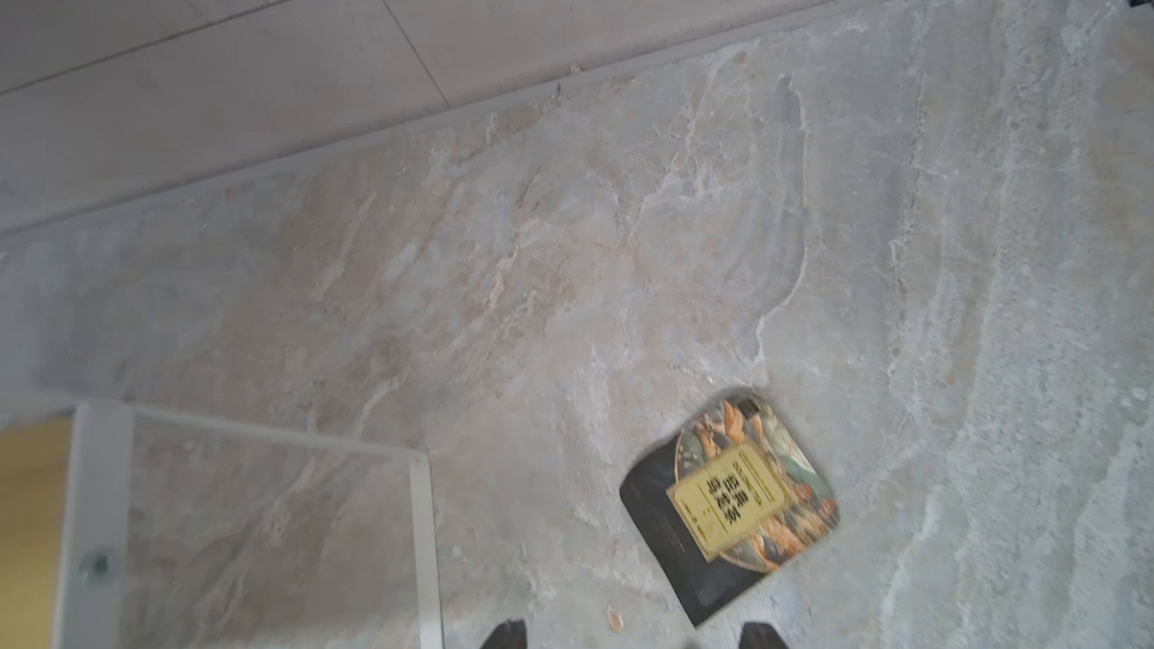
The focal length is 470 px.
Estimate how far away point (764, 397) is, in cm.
25.4
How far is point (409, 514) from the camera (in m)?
0.273
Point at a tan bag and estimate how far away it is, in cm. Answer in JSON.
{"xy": [729, 504], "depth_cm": 24.3}
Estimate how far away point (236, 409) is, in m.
0.306
